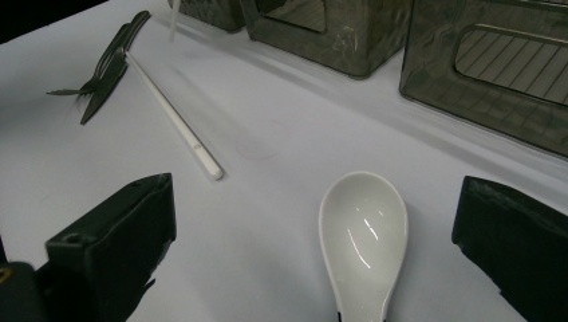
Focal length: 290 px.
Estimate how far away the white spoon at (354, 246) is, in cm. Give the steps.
True span: about 4.0 cm
Opposite edges: (320, 246), (406, 246)
Span in pixels = 406 - 320 = 86 px
Distance from the camera = focal length * true span / span in pixels = 290 * 4.0 / 86 = 13.5 cm
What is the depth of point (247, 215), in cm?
17.3
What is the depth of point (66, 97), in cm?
30.3
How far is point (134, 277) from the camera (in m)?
0.07
